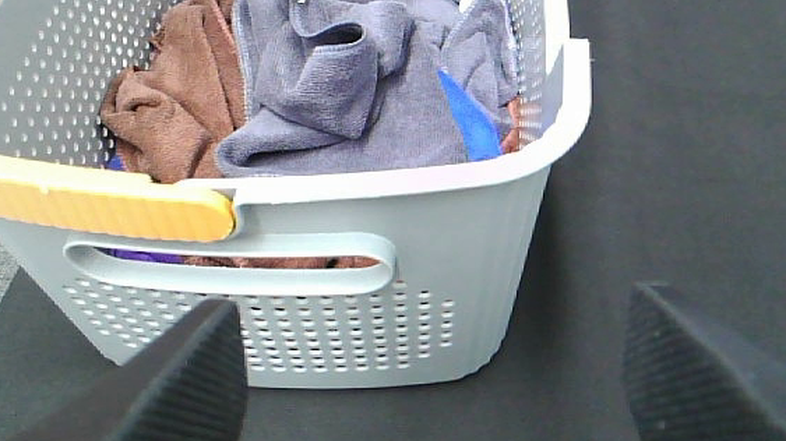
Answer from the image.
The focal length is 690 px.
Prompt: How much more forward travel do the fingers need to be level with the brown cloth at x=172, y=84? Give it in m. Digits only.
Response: 0.316

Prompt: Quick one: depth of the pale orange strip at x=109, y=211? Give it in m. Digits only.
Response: 0.222

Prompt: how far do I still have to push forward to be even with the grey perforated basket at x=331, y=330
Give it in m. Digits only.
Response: 0.159

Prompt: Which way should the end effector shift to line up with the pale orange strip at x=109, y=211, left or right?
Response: left

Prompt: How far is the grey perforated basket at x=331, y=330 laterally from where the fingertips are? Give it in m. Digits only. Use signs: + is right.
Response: -0.040

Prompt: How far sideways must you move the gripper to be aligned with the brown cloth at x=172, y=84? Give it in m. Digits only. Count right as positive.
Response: -0.153

